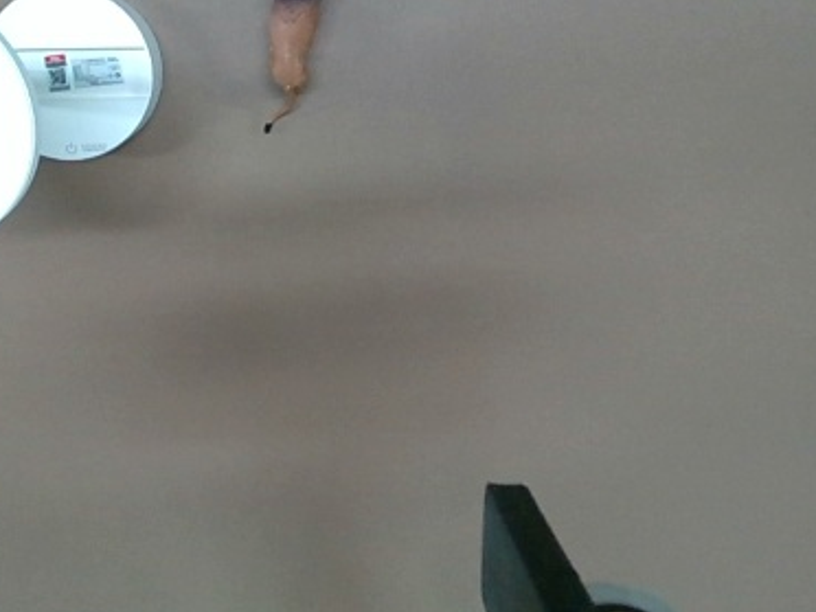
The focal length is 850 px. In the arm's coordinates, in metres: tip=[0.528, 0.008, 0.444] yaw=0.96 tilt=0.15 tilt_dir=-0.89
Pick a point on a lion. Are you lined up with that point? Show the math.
Lion: pixel (290, 40)
Where the gripper would land: (301, 120)
Gap right in the picture ≈ -0.005 m
Gap up in the picture ≈ 0.060 m
Picture right, in the arm's axes = (cos(yaw), sin(yaw)) = (cos(0.96), sin(0.96)) = (0.574, 0.819)
Picture up, in the arm's axes = (-sin(yaw), cos(yaw)) = (-0.819, 0.574)
Move = gap right × picture right + gap up × picture up = -0.005 × (0.574, 0.819) + 0.060 × (-0.819, 0.574) = (-0.052, 0.030) m
Goal = tip + move = (0.528, 0.008) + (-0.052, 0.030) = (0.476, 0.038) m
Length of the move = √((-0.052)² + 0.030²) = 0.060 m
Lined up (within 0.02 m)? 0.060 ≥ 0.02, so no
